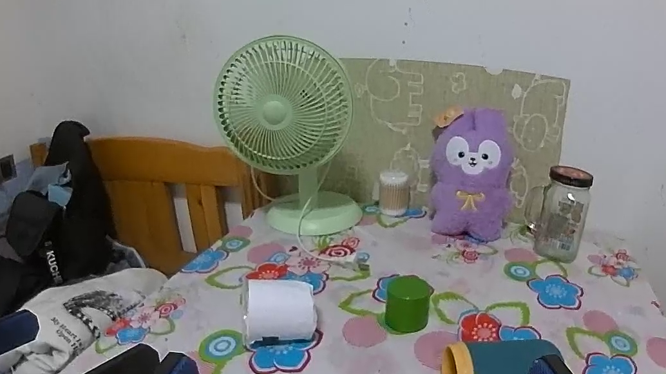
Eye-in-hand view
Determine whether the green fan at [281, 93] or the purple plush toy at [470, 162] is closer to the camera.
The green fan.
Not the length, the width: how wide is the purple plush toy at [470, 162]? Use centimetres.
About 12.3 cm.
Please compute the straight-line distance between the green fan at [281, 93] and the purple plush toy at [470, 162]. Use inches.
About 12.4 in.
